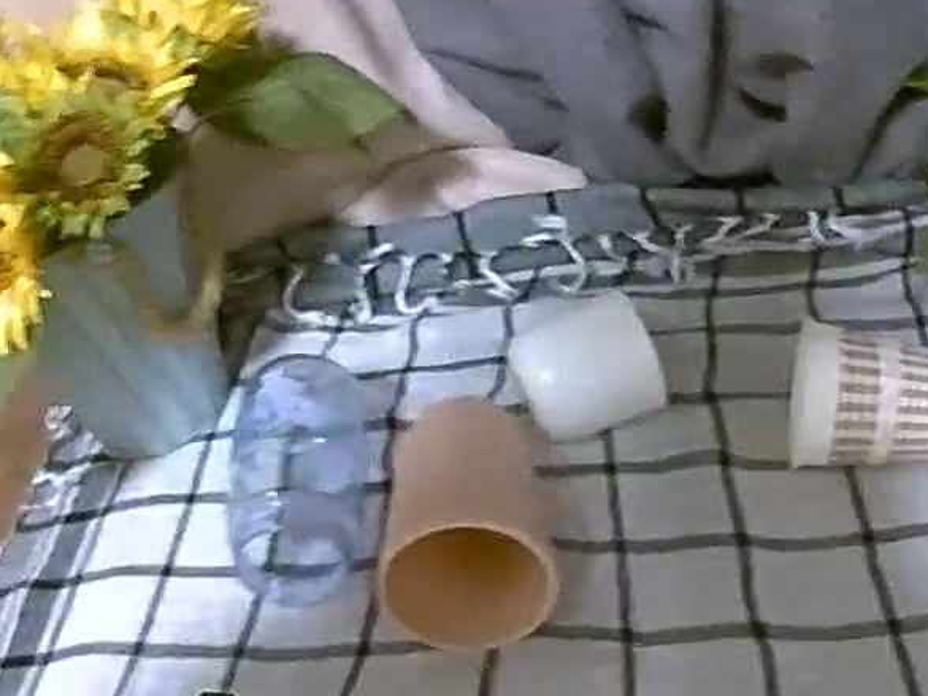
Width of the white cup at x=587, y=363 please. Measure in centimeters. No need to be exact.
7 centimeters, roughly.

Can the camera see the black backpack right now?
no

